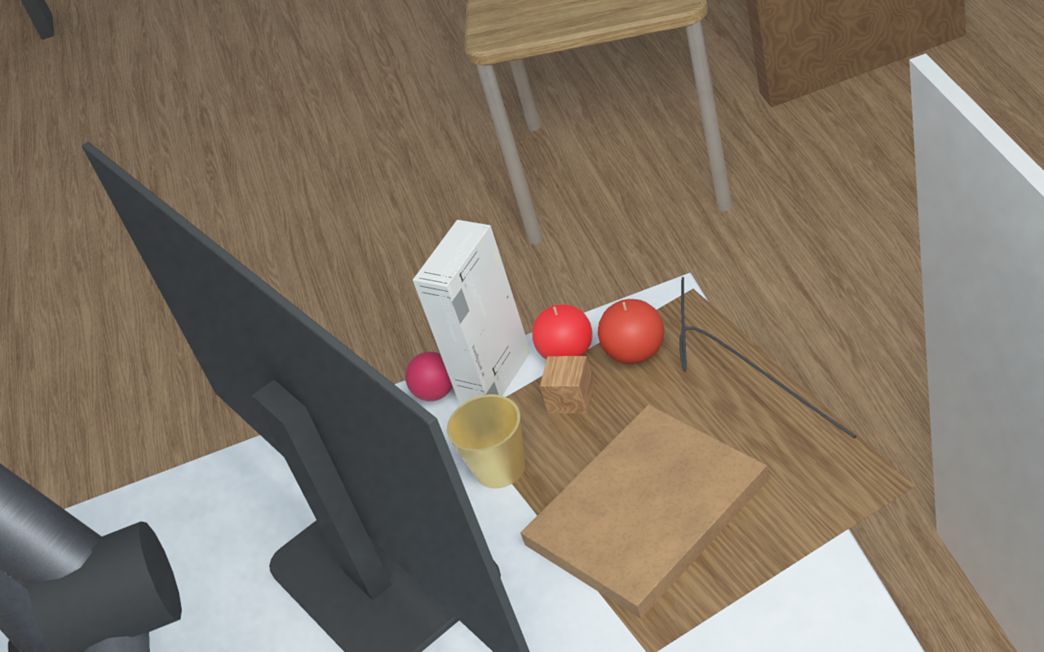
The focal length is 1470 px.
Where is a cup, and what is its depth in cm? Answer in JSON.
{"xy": [485, 431], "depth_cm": 158.5}
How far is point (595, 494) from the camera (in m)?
1.499
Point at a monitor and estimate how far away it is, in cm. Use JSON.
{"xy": [329, 449], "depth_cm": 134.5}
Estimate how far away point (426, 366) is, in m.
1.646
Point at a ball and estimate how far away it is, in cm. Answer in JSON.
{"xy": [428, 376], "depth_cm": 164.3}
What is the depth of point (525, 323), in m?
2.770
